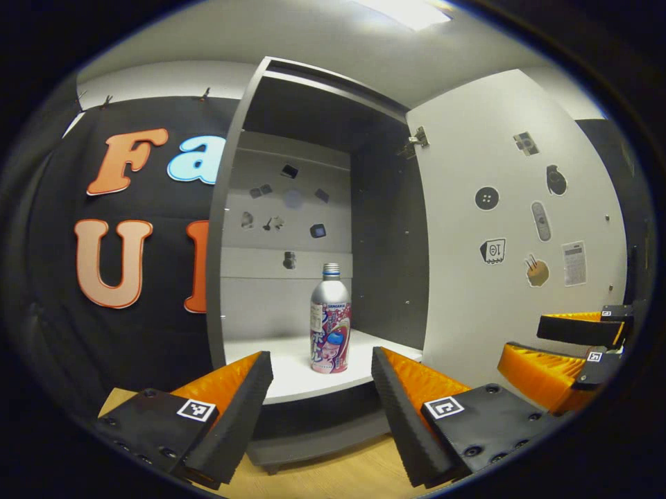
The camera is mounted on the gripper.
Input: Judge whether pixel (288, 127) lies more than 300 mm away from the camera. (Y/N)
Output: Y.
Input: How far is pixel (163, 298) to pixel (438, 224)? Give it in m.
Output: 0.714 m.
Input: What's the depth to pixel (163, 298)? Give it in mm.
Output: 491 mm.
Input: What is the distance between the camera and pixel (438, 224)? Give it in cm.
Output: 37.2 cm.
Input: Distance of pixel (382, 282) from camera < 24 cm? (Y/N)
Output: N.
